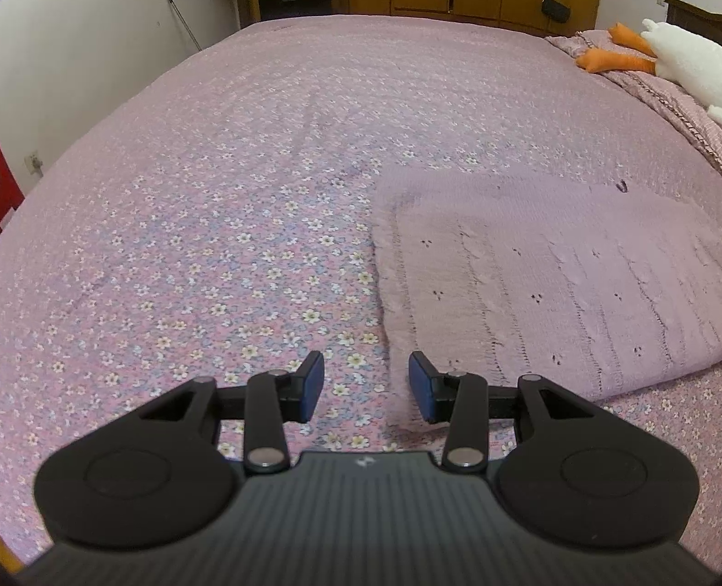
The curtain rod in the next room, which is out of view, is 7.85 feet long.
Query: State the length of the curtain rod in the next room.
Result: The curtain rod is 7.85 feet long.
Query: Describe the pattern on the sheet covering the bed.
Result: The sheet has a pattern of many small flowers on a pinkish background.
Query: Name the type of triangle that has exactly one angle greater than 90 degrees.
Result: It is called an obtuse triangle.
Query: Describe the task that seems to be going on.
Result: The gripper seems to be handling or folding a piece of pink knitted fabric on a bed.
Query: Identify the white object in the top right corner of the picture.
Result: It looks like a white stuffed toy with orange parts.
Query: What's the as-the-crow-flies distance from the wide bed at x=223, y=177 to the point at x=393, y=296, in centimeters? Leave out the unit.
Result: 20.8
